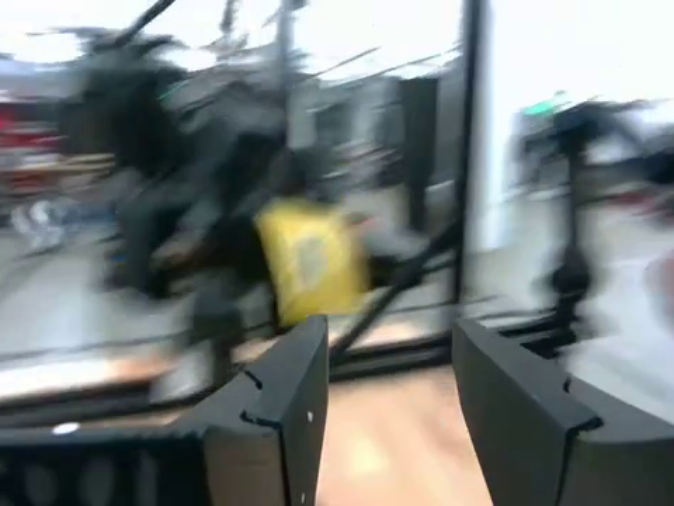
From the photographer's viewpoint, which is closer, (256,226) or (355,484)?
(256,226)

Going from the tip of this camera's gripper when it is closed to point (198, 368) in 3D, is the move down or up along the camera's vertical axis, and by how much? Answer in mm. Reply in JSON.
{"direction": "down", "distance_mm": 144}

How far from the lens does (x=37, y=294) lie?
3.533 m

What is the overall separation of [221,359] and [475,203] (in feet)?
1.365

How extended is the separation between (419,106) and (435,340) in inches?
126.80

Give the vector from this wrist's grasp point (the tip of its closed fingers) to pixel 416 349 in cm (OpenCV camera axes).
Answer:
(11.8, 14.0, 64.2)

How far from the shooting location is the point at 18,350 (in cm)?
264.3

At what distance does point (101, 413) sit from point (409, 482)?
0.396 metres

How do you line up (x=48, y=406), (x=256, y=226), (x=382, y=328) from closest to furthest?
(x=256, y=226) < (x=48, y=406) < (x=382, y=328)

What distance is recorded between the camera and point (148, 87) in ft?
0.982

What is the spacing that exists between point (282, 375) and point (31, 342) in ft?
10.690

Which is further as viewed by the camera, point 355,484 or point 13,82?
point 13,82

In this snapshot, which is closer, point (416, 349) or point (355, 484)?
point (355, 484)

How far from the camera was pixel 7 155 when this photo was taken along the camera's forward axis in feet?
14.591

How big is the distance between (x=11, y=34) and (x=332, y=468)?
17.287 feet

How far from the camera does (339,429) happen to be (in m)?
0.571

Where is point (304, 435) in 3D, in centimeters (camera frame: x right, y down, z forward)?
(-0.5, 3.1, 7.6)

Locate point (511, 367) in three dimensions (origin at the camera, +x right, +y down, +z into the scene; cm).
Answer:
(3.0, 2.0, 7.7)

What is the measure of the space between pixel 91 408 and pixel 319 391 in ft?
2.024

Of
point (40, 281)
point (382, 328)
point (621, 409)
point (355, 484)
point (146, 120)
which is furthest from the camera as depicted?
point (40, 281)

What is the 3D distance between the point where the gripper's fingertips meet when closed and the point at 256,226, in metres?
0.183

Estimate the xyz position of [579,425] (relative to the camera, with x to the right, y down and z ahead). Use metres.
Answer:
(0.032, 0.023, 0.059)

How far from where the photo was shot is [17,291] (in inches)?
140.03

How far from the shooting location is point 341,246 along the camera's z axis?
0.280m

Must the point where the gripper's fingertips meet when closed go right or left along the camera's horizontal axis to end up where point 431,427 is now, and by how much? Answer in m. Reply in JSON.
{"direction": "right", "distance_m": 0.107}

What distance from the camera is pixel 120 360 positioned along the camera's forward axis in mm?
728

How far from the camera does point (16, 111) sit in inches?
172.93
